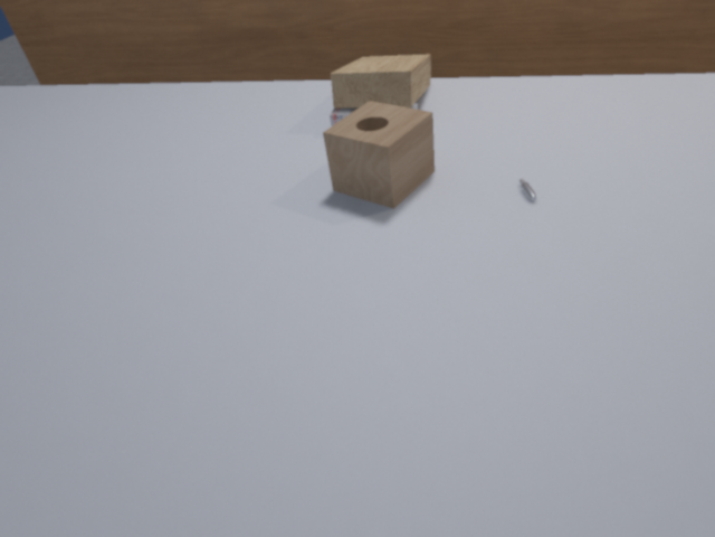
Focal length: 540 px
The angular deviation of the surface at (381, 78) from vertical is 12°.
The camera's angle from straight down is 51°.
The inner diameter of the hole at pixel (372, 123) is 35 millimetres.
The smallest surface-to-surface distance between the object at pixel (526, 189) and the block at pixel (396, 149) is 97 millimetres.
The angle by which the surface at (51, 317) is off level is 0°.
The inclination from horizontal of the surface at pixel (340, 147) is 90°.
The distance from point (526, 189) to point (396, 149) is 143 millimetres.
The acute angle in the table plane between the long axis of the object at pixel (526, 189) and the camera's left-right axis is 84°.
